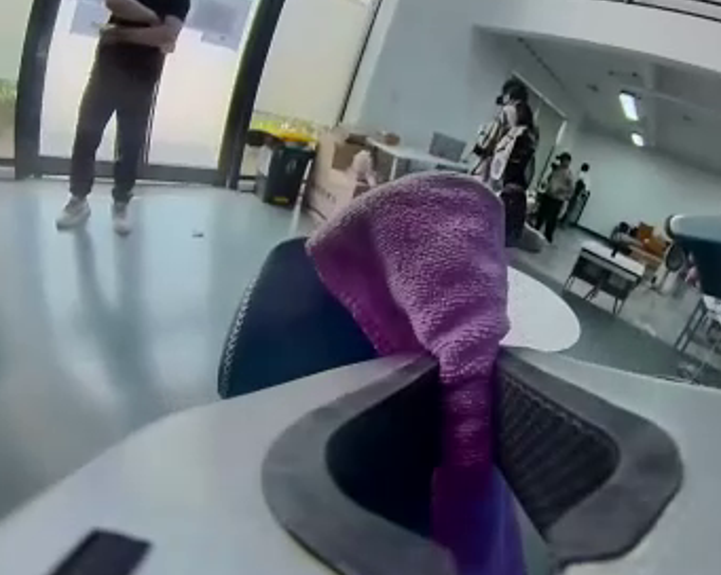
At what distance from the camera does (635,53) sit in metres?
1.531

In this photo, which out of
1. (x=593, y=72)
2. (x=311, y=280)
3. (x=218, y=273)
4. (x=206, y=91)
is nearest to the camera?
(x=311, y=280)

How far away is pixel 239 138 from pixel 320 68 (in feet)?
3.227

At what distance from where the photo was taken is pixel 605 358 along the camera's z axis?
1.758 metres

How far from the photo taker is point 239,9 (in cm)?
188.3

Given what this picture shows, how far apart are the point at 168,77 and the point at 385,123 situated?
1991 millimetres

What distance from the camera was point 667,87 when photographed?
2.066 metres

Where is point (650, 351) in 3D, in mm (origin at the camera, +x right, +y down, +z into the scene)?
(2116, 658, 1855)

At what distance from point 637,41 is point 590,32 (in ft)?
1.541

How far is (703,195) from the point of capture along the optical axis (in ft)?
12.156

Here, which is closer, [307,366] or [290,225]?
[307,366]

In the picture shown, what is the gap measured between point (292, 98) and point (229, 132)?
648 mm

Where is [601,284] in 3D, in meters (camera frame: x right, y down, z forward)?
(2.267, 0.096, 2.534)

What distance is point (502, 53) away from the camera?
10.280 ft

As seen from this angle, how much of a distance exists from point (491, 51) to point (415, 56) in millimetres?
1330

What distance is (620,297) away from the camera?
245.3 cm

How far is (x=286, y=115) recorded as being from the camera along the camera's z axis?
2.701 metres

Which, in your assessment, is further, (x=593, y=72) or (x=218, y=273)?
(x=593, y=72)

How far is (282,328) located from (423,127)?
339.7 centimetres

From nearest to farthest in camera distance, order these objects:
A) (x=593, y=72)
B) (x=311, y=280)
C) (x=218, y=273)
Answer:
1. (x=311, y=280)
2. (x=218, y=273)
3. (x=593, y=72)

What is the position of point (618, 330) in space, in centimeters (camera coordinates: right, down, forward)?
(201.4, 48.5, 209.3)

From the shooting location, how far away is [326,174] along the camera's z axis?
8.319ft

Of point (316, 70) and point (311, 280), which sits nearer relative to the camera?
point (311, 280)
